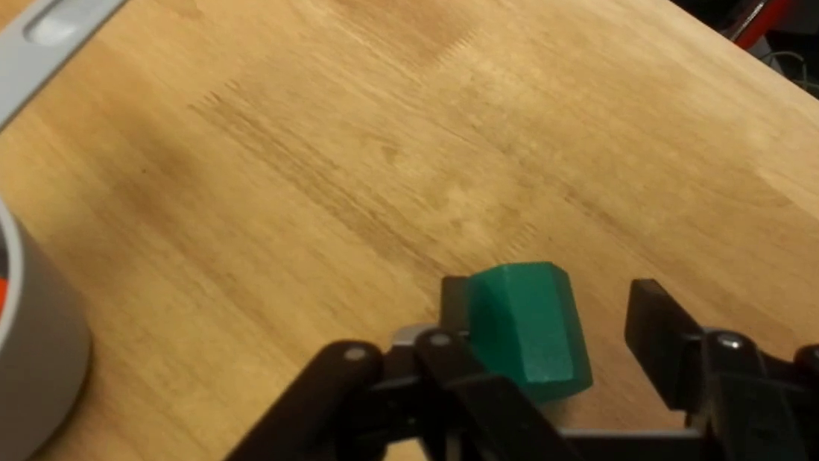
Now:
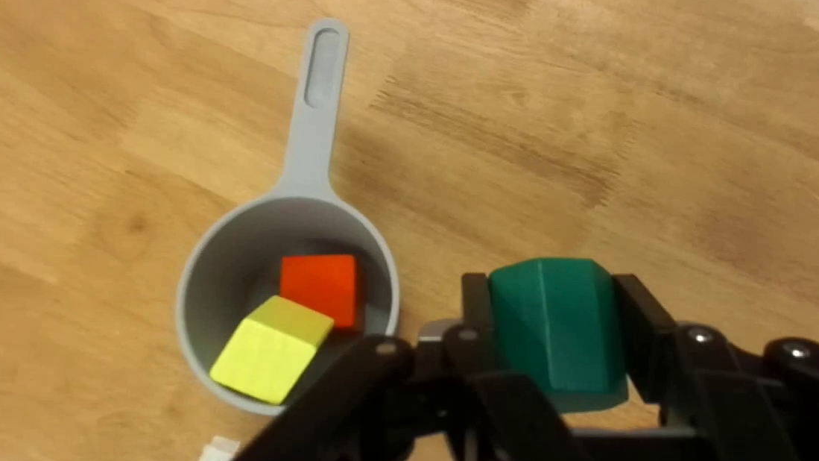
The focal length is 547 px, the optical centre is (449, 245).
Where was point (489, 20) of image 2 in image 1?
[385, 58]
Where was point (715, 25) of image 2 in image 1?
[653, 144]
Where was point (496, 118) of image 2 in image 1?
[351, 170]
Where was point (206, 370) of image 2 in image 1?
out of view
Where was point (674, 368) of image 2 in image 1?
on the gripper
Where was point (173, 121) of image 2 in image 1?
out of view
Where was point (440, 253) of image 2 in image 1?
[195, 325]
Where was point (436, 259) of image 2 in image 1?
[185, 333]
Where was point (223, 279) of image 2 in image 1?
out of view
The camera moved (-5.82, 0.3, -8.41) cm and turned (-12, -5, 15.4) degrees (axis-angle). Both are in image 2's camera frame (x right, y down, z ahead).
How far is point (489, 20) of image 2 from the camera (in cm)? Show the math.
Same point in image 1: (385, 58)
Lens distortion: small
Corrected for the turn = (385, 58) rotated by (12, 5, -15.4) degrees = (361, -57)
Parallax in x = 361 - 489 = -128 px
Pixels from centre = 361 - 449 = -88 px
Depth = (focal length × move right - pixels from centre × move ahead) / parallax = (547 × (-5.82) - (-88) × (-8.41)) / (-128) = (-3183.54 - 740.08) / (-128) = -3923.62 / (-128) = 30.7 cm
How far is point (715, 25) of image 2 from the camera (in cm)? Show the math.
Same point in image 1: (653, 144)
Lens distortion: small
Corrected for the turn = (653, 144) rotated by (12, 5, -15.4) degrees = (672, -51)
Parallax in y = -51 - 25 = -76 px
Pixels from centre = -51 - 245 = -296 px
Depth = (focal length × move down - pixels from centre × move ahead) / parallax = (547 × 0.3 - (-296) × (-8.41)) / (-76) = (164.1 - 2489.36) / (-76) = -2325.26 / (-76) = 30.6 cm
